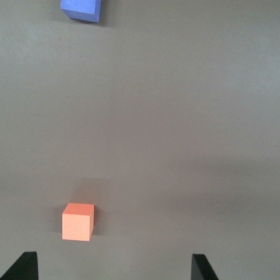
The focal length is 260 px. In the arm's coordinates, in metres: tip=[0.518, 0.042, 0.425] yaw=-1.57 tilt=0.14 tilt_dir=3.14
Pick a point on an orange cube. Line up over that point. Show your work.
Orange cube: pixel (78, 222)
Going straight down, the gripper lands at: (127, 142)
Offset right in the picture ≈ -0.108 m
Offset up in the picture ≈ -0.166 m
Picture right, in the arm's axes = (cos(yaw), sin(yaw)) = (cos(-1.57), sin(-1.57)) = (0.001, -1.000)
Picture up, in the arm's axes = (-sin(yaw), cos(yaw)) = (1.000, 0.001)
Move = offset right * picture right + offset up * picture up = -0.108 * (0.001, -1.000) + (-0.166) * (1.000, 0.001) = (-0.166, 0.108) m
Goal = tip + move = (0.518, 0.042) + (-0.166, 0.108) = (0.352, 0.150) m
Length of the move = sqrt((-0.166)^2 + 0.108^2) = 0.198 m
Lined up already (within 0.02 m)? 0.198 >= 0.02, so no
